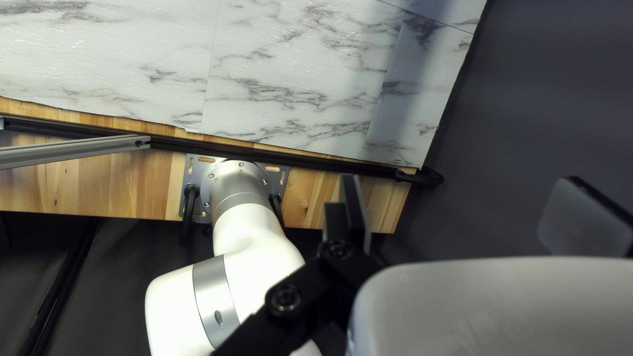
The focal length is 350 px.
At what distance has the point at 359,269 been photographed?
97 mm

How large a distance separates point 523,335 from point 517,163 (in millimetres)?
607

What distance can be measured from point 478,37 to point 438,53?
8.7cm

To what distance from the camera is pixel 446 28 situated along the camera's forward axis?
63.7 centimetres

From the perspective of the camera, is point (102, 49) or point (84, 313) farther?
point (84, 313)

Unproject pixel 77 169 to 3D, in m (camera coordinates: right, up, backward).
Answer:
(-0.365, 0.017, -0.555)

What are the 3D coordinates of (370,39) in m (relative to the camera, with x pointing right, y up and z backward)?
(0.112, 0.245, -0.603)

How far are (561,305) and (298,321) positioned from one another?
0.196 ft

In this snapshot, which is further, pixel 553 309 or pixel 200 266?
pixel 200 266

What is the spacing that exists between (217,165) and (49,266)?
52.7cm

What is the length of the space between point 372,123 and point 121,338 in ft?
2.19

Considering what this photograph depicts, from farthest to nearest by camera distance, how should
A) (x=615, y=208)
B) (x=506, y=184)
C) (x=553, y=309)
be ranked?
1. (x=506, y=184)
2. (x=615, y=208)
3. (x=553, y=309)

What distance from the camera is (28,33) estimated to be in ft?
1.52

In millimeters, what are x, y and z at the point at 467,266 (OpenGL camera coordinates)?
(36, -19, -78)

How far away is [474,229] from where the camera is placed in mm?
647

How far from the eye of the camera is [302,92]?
1.981 ft

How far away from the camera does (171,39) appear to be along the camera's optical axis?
1.691 ft

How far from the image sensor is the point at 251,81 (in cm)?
57.2

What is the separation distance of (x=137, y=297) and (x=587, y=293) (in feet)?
2.80

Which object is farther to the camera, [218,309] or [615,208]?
[218,309]

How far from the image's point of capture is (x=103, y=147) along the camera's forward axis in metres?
0.48

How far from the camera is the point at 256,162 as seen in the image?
61.6cm

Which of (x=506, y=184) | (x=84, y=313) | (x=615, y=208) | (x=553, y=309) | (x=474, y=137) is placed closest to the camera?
(x=553, y=309)
